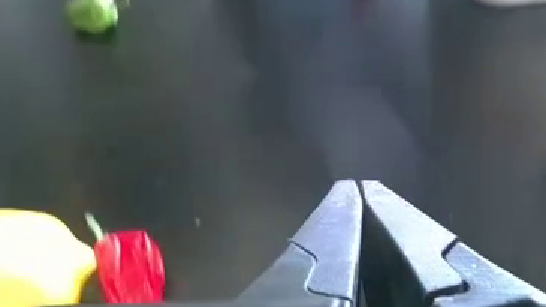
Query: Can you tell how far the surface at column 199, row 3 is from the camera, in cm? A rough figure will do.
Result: Somewhere near 38 centimetres.
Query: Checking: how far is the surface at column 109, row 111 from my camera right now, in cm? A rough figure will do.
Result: Estimated at 30 centimetres.
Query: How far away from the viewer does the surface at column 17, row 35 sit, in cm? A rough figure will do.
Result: The depth is 37 centimetres.
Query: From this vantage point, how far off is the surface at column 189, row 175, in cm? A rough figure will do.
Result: It's roughly 26 centimetres from the lens.
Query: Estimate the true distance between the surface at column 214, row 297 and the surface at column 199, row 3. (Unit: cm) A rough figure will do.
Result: Best guess: 25 centimetres.
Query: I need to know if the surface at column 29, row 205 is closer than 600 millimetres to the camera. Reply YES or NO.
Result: YES.
